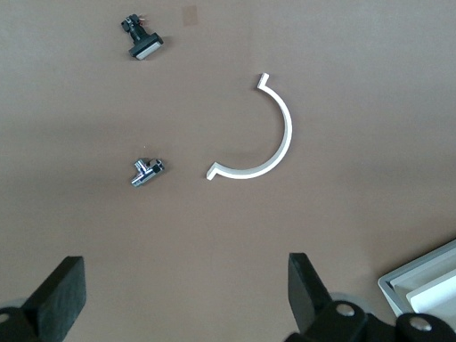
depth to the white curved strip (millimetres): 569
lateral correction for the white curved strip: right
